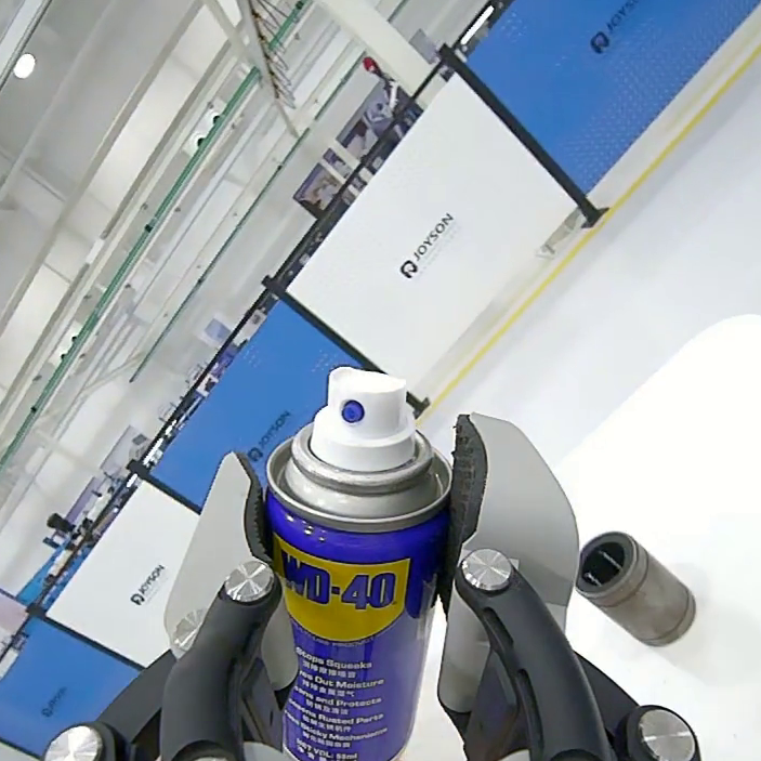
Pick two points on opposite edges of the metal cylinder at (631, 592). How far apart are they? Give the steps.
Actual size ≈ 5.0 cm
Opposite edges: (611, 618), (657, 560)
Apparent size = √((657 - 611)² + (618 - 560)²) = 74 px
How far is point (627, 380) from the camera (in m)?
1.740
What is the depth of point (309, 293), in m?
2.771
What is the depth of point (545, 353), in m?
2.354
